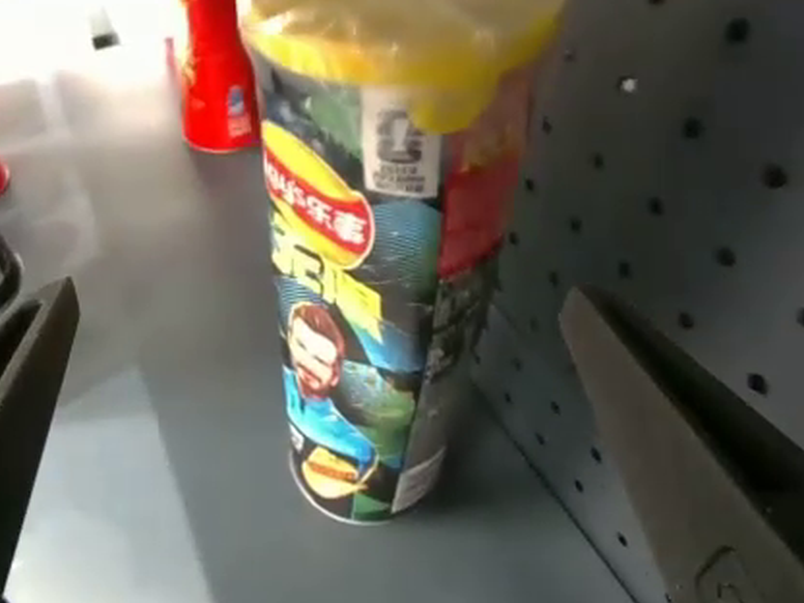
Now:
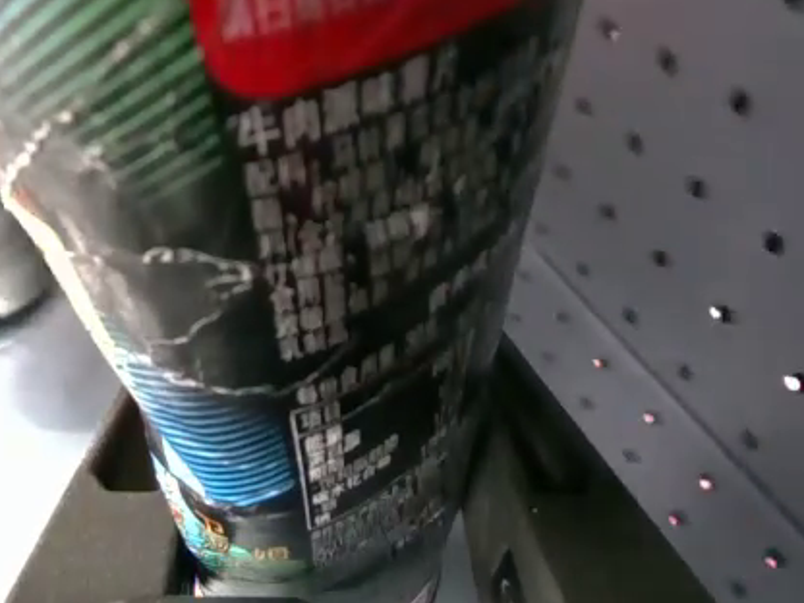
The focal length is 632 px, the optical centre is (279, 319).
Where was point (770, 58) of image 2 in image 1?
[558, 91]
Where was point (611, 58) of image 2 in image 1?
hidden
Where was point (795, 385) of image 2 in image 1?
hidden
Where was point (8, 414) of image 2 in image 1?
out of view
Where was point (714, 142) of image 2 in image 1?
[534, 148]
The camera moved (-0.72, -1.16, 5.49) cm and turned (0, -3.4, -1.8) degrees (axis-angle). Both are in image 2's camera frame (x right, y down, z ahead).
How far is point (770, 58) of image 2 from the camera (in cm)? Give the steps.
In image 1: (558, 91)
Lens distortion: small
With the camera's turn undone = (558, 91) rotated by (0, 3.4, 1.8) degrees = (611, 94)
Disparity in x = 611 - 770 = -159 px
Pixels from centre = 611 - 279 = 332 px
Depth = (focal length * move right - pixels from centre * move ahead) / disparity = (632 * (-0.72) - 332 * 5.49) / (-159) = (-455.04 - 1822.68) / (-159) = -2277.72 / (-159) = 14.3 cm
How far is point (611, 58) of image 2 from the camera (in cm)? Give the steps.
In image 1: hidden, so can't triangulate
Depth: about 18.3 cm
